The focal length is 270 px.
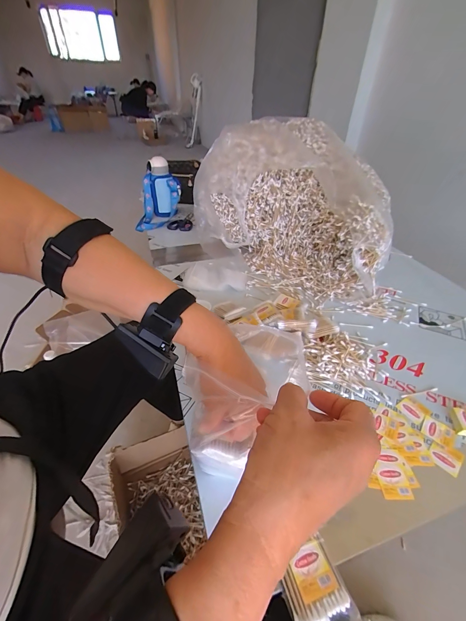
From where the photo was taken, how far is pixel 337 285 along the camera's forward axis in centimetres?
69.9

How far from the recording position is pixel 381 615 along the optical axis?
574mm

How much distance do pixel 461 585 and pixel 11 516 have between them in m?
0.94

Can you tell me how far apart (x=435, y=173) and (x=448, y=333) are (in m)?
0.46

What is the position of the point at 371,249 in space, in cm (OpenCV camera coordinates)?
(32.6, -14.4, 64.7)

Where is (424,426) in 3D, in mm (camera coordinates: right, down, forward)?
(303, 184, 435)

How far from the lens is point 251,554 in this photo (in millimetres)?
130

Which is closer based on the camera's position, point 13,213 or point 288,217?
point 13,213

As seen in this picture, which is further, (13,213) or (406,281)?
(406,281)

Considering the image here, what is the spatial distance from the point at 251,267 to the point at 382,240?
0.33 metres

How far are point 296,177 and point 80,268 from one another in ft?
2.46

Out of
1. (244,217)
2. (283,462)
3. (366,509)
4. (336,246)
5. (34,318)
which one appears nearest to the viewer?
(283,462)

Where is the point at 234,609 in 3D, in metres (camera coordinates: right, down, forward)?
(0.001, 0.130, 0.119)

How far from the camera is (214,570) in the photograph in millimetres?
127

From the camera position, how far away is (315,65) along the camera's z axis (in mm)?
1756

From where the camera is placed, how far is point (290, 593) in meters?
0.29

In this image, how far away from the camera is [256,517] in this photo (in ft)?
0.45

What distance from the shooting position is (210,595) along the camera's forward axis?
12.1cm

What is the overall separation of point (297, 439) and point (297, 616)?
257 millimetres

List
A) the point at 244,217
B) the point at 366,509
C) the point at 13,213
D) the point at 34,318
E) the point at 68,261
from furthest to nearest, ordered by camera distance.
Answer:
1. the point at 34,318
2. the point at 244,217
3. the point at 366,509
4. the point at 68,261
5. the point at 13,213

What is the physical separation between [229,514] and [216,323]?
0.17m

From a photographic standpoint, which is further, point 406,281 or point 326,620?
point 406,281

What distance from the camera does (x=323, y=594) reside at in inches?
11.09
